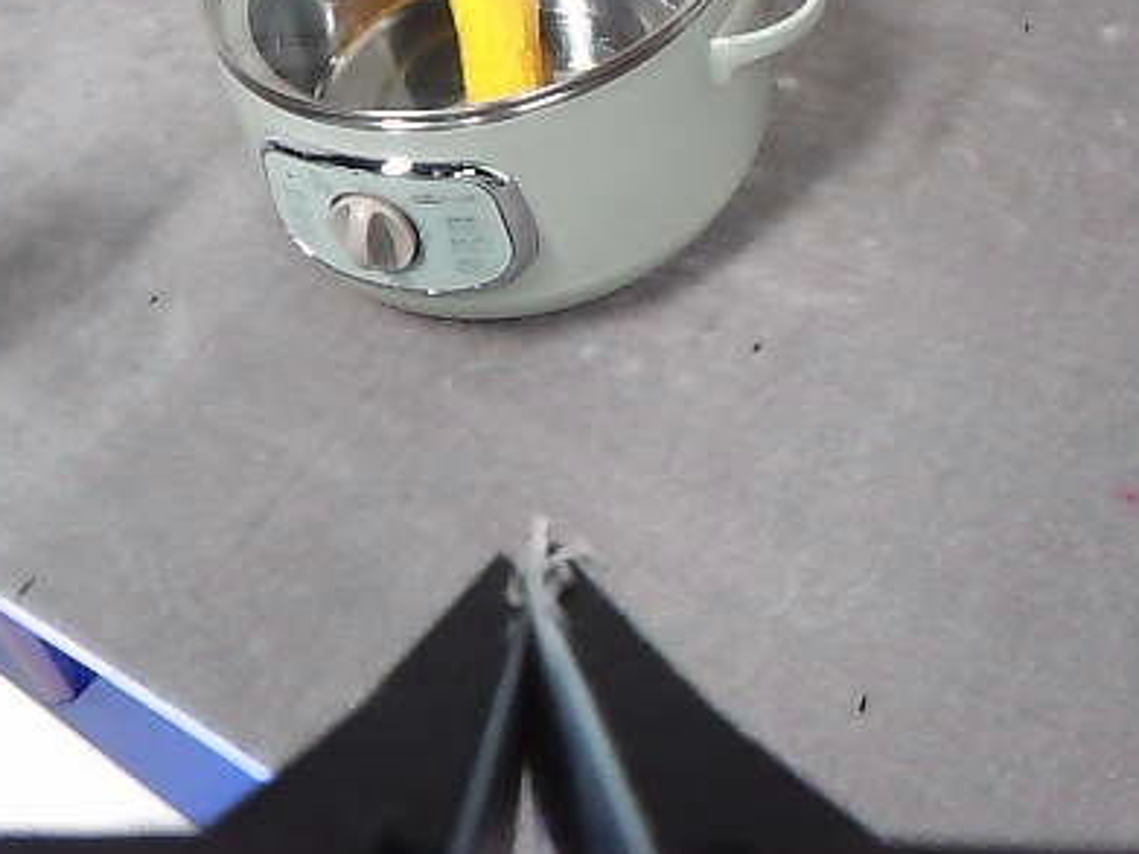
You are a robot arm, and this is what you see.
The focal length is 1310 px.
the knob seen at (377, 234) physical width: 1.6 inches
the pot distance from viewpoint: 20.0 inches
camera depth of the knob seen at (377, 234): 20.5 inches
